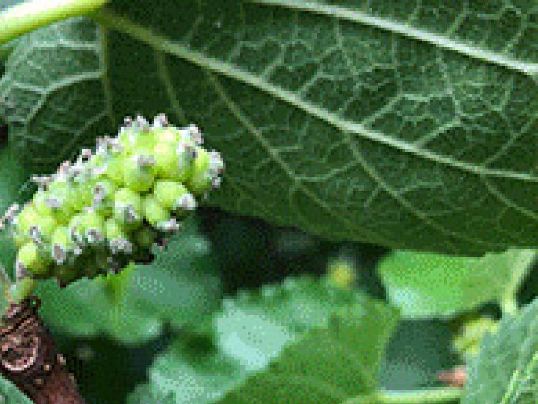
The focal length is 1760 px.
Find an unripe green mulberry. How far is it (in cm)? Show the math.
Location: (113, 203)
Edge pixels: (16, 263), (202, 148)
Size in pixels = sqrt((202 - 16)^2 + (263 - 148)^2) = 219 px
Actual size: about 1.8 cm
Depth = focal length * actual size / size in pixels = 1760 * 1.8 / 219 = 14.5 cm
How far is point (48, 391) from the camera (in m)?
0.162
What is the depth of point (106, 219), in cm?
14.9
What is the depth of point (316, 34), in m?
0.178
